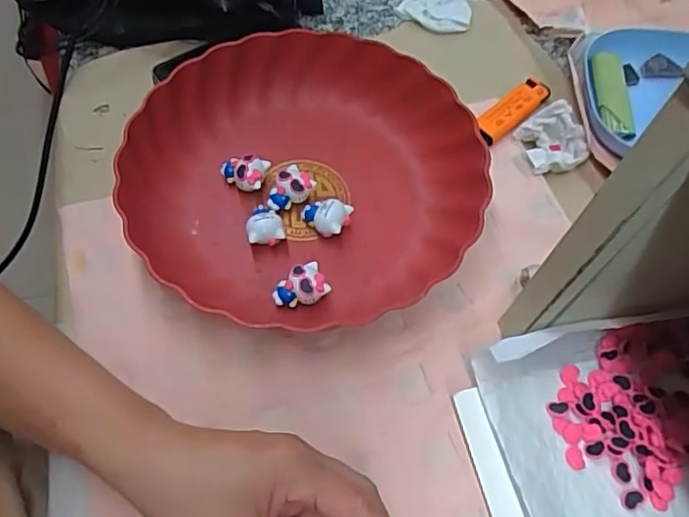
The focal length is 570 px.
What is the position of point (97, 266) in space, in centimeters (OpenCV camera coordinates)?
(-17.4, 0.5, 38.4)

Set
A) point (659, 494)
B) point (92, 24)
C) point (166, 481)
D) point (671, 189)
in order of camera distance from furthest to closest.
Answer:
point (92, 24) → point (659, 494) → point (166, 481) → point (671, 189)

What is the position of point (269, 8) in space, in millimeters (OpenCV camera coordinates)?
(-69, -225, 500)

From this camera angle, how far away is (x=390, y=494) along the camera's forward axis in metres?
0.331

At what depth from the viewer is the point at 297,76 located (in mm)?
464

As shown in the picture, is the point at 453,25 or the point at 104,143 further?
the point at 453,25

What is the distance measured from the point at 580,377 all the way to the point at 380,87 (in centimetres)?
25.7

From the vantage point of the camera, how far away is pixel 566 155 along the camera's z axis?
1.478ft

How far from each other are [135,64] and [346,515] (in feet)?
1.349

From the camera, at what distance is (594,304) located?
335 millimetres

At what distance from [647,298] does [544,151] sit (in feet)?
0.484

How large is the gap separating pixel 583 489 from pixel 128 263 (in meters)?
0.313

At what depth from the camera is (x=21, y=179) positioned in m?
1.205

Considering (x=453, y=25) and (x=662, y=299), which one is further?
(x=453, y=25)

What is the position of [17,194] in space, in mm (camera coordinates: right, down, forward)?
(-744, -145, 1227)

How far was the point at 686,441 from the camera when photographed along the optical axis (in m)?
0.331

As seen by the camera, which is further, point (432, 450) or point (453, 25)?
point (453, 25)

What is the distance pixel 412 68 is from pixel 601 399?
0.865 feet

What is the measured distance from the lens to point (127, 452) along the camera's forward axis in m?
0.271

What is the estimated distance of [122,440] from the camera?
0.907 ft

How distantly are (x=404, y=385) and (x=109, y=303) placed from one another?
202 millimetres

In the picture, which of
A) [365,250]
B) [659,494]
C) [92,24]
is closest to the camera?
[659,494]

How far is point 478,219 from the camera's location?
36.7 cm
